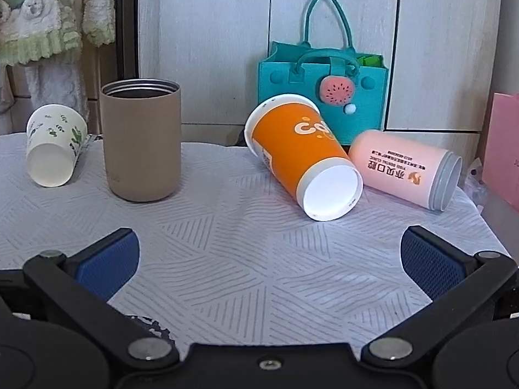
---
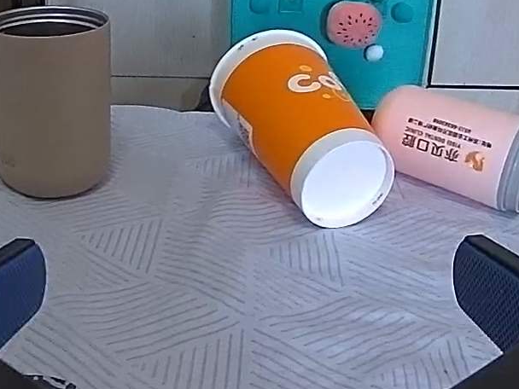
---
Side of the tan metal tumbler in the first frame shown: left.
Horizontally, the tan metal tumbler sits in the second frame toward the left.
